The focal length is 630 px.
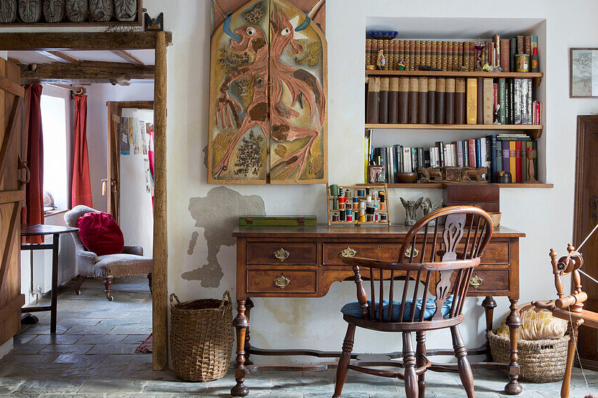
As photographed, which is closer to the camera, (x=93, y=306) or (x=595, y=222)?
(x=595, y=222)

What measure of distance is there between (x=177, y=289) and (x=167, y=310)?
0.15 m

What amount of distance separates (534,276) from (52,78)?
4610 mm

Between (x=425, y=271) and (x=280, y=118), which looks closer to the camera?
(x=425, y=271)

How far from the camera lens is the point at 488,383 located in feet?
12.2

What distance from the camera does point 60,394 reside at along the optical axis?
11.9 feet

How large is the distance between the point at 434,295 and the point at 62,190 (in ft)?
17.1

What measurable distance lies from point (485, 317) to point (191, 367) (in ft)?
6.33

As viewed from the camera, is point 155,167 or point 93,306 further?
point 93,306

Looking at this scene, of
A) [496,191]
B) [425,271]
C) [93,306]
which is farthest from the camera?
[93,306]

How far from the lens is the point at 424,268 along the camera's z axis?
111 inches

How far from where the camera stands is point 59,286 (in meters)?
6.89

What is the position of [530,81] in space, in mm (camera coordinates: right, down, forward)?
(1557, -788, 4202)

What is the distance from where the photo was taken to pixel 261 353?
383cm

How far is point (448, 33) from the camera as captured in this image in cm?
440

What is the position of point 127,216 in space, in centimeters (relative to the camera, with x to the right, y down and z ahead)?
(-212, 21, 798)

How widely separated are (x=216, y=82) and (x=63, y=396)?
6.73ft

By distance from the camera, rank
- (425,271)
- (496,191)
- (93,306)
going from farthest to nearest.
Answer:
1. (93,306)
2. (496,191)
3. (425,271)

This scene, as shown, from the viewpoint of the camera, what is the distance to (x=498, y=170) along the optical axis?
426cm

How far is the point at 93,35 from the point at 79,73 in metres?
2.19

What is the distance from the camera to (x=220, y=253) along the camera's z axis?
414cm

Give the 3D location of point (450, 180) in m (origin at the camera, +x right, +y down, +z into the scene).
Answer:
(1.01, -0.12, 4.19)

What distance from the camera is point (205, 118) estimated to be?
411 cm
